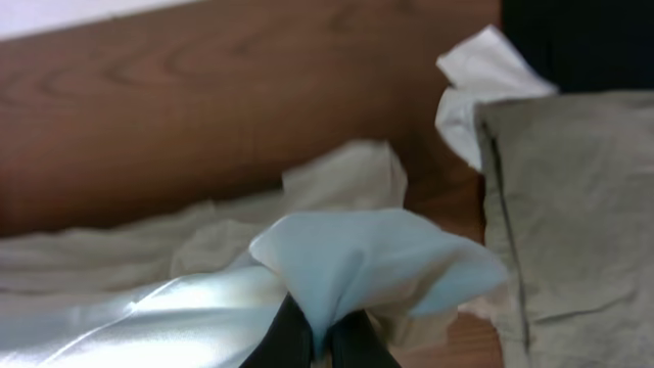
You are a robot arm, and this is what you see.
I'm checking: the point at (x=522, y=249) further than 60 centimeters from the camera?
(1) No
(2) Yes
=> (1)
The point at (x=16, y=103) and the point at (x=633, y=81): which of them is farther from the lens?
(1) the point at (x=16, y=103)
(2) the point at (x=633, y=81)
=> (1)
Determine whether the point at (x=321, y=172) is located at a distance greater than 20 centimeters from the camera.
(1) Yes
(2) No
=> (1)
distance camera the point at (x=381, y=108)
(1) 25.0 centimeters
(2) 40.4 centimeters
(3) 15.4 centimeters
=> (2)
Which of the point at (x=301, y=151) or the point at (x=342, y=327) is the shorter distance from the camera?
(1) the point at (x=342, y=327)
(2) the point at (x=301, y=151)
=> (1)
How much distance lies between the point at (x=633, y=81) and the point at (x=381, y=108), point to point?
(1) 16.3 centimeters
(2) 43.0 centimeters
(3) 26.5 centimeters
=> (3)
